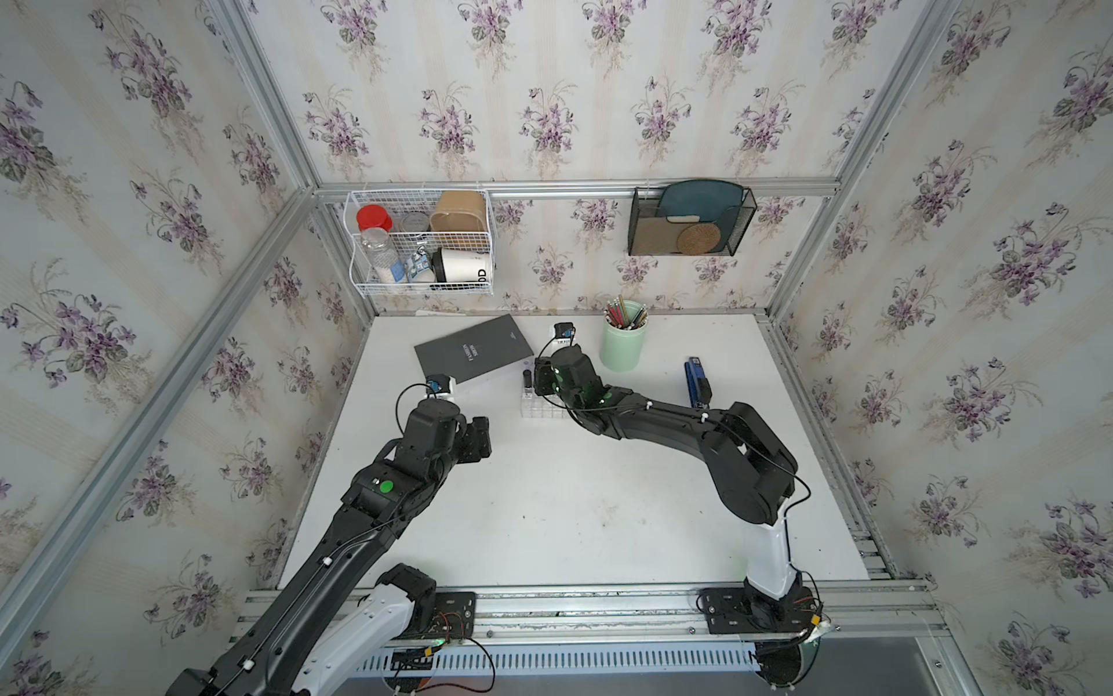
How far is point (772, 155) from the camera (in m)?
0.937
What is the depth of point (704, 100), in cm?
85.7
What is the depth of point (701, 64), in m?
0.811
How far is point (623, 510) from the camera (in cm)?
87.3
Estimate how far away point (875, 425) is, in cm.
91.0
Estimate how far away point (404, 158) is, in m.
0.941
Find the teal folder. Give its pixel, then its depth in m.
(707, 201), 0.944 m
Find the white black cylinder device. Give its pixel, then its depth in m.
(449, 265), 0.941 m
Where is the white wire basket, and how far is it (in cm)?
(431, 239), 94.5 cm
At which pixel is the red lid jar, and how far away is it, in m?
(368, 216), 0.930 m
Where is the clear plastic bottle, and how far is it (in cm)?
(382, 258), 92.9 cm
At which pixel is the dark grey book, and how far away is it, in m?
(428, 353), 1.096 m
